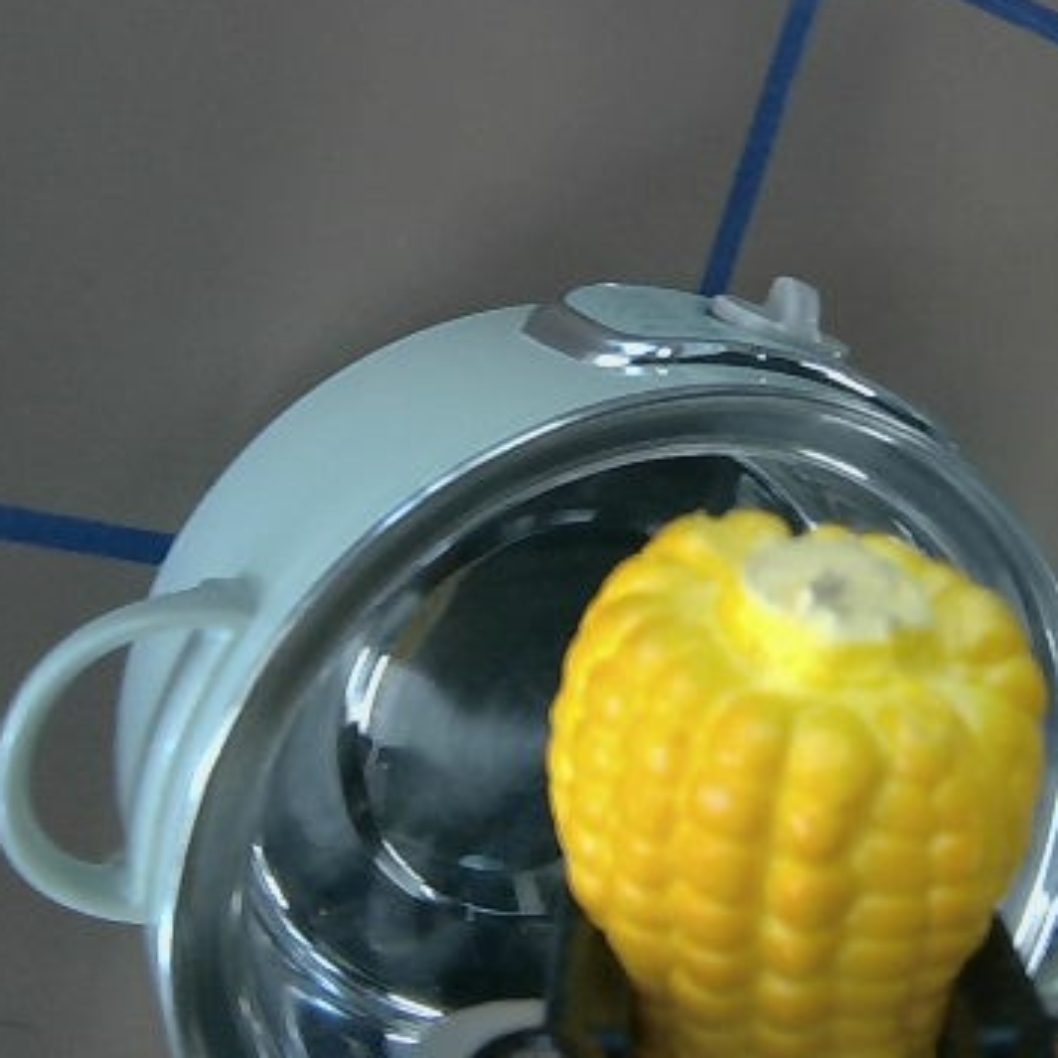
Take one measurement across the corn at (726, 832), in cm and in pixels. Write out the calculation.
Real size ≈ 4.4 cm
Edge pixels: (558, 832), (1029, 832)
Size in pixels = 1029 - 558 = 471 px
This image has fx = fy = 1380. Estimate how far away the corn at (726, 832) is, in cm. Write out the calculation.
Distance = focal length * real size / size in pixels = 1380 * 4.4 / 471 = 12.9 cm
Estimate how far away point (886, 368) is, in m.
0.482
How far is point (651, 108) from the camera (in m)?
0.430
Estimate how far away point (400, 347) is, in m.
0.382
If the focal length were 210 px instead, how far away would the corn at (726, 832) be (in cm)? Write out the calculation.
Distance = focal length * real size / size in pixels = 210 * 4.4 / 471 = 2.0 cm
